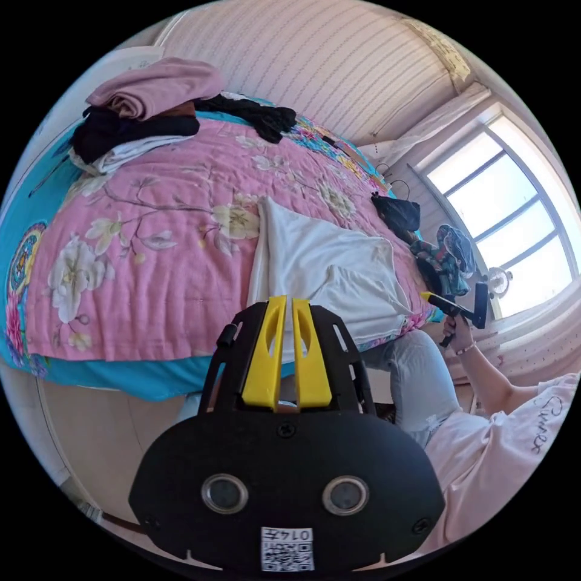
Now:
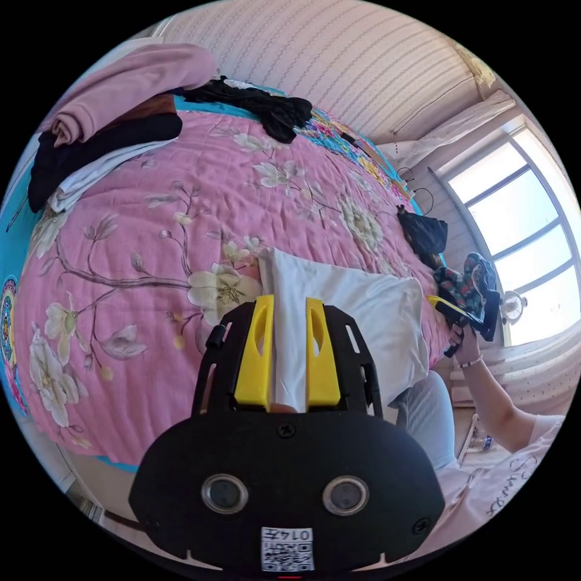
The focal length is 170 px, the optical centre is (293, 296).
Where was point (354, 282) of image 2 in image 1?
[328, 230]
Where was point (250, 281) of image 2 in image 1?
[252, 214]
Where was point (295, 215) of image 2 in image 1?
[282, 187]
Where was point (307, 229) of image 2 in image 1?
[291, 196]
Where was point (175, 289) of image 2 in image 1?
[203, 212]
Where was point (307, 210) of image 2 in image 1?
[291, 186]
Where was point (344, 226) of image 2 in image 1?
[321, 199]
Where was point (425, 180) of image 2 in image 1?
[404, 176]
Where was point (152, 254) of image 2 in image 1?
[188, 194]
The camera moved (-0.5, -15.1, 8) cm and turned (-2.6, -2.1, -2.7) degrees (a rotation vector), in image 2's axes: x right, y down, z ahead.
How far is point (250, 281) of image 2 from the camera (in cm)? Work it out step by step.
Match in image 1: (252, 214)
Lens distortion: too large to triangulate
Depth by eye ≈ 21.1 cm
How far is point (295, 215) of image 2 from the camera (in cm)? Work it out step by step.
Match in image 1: (282, 187)
Lens distortion: too large to triangulate
Depth by eye ≈ 30.7 cm
